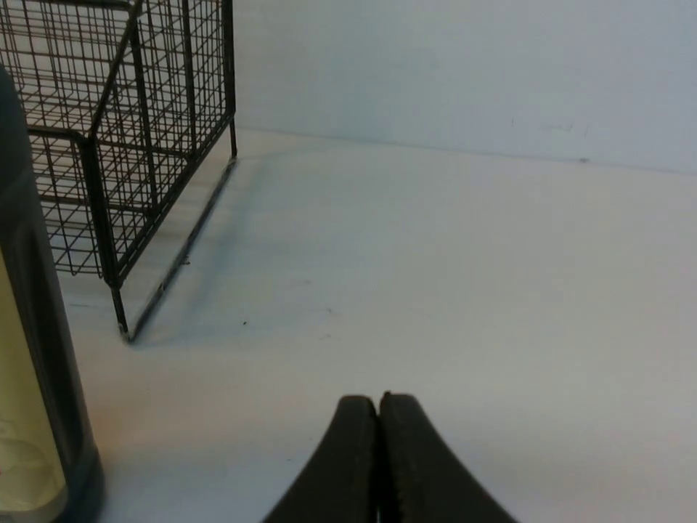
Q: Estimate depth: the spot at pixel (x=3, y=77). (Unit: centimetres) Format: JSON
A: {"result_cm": 18.4}
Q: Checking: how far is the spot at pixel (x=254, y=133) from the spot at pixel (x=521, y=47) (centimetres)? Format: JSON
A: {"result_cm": 23.8}
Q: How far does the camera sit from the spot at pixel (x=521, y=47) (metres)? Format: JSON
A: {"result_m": 0.521}
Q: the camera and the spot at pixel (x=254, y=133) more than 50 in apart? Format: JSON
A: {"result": false}
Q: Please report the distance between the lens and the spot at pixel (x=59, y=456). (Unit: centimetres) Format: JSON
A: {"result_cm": 23.3}
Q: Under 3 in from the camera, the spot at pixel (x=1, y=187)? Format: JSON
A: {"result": false}
